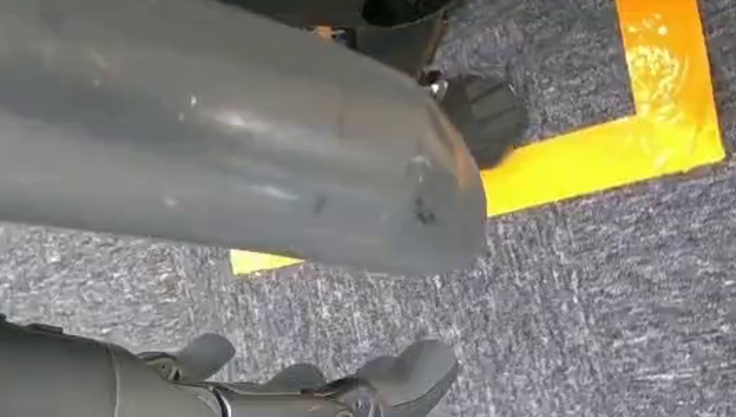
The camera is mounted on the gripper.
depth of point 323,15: 27.2 cm.
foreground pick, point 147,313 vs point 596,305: Point 596,305.
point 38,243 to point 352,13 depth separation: 59.7 cm.
